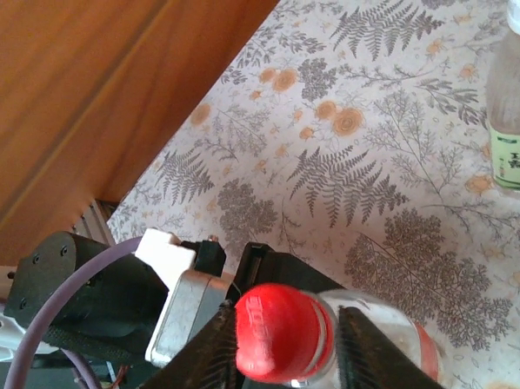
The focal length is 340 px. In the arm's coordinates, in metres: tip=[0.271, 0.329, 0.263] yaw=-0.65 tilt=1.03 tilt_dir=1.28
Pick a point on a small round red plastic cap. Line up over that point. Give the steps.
Small round red plastic cap: at (276, 334)
Where the gripper would land: (300, 328)
Error right in the picture: about -0.006 m
Error up in the picture: about -0.002 m
Picture right, in the arm's axes = (cos(yaw), sin(yaw)) = (cos(-0.65), sin(-0.65)) = (0.796, -0.605)
Picture up, in the arm's axes = (-sin(yaw), cos(yaw)) = (0.605, 0.796)
Move = error right * picture right + error up * picture up = -0.006 * (0.796, -0.605) + (-0.002) * (0.605, 0.796) = (-0.006, 0.002) m
Target = tip + move = (0.271, 0.329) + (-0.006, 0.002) = (0.265, 0.331) m
Length of the move = sqrt((-0.006)^2 + 0.002^2) = 0.006 m
Lined up before the move (within 0.02 m)? 0.006 < 0.02, so yes
